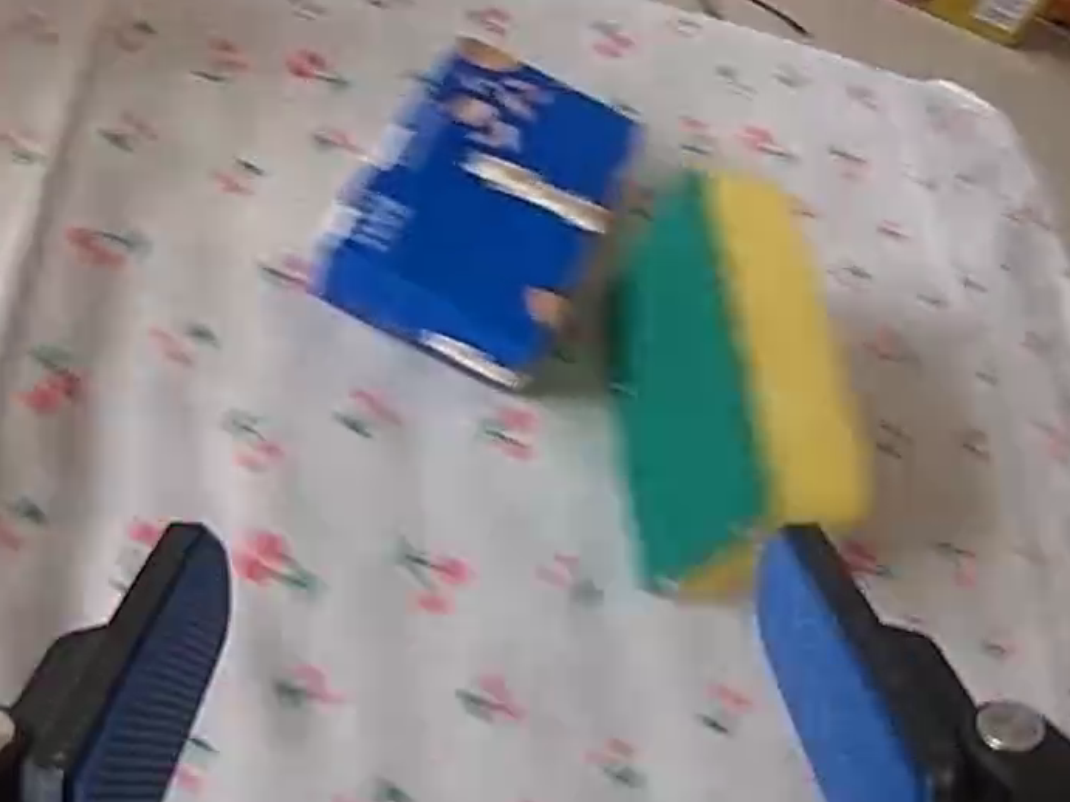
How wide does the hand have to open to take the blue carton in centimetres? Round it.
Looks like 6cm.
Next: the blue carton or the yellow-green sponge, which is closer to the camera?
That's the yellow-green sponge.
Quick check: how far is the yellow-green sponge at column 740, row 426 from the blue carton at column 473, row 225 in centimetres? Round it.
8cm or so.
